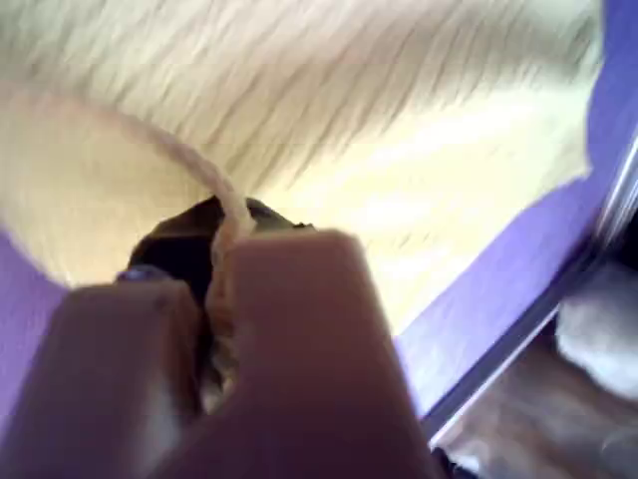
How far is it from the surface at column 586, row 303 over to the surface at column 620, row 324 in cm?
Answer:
Straight line: 4.0 cm.
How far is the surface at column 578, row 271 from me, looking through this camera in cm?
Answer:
Roughly 61.9 cm.
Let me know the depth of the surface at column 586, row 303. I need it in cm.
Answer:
It's about 60.1 cm away.
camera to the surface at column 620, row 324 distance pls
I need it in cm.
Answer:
58.4 cm from the camera.
